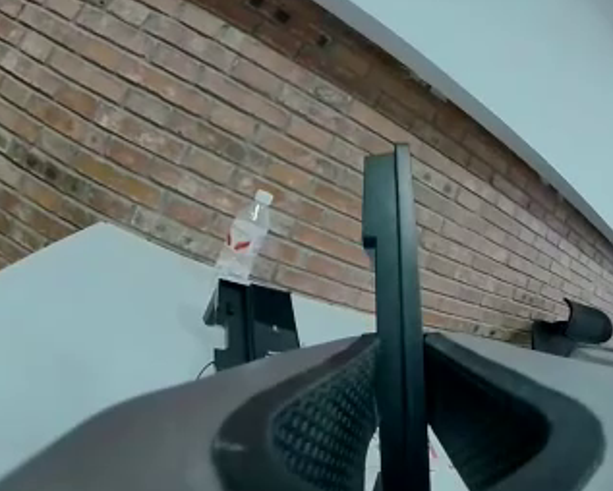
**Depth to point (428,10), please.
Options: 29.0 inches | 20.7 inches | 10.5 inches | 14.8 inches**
20.7 inches

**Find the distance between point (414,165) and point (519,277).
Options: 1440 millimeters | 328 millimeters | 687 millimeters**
687 millimeters

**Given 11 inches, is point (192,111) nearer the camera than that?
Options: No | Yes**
No

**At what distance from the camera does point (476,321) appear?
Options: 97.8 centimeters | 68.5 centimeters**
97.8 centimeters

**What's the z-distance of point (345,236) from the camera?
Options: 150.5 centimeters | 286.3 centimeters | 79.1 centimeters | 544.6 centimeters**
79.1 centimeters

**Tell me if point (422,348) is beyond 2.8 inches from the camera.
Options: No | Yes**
Yes

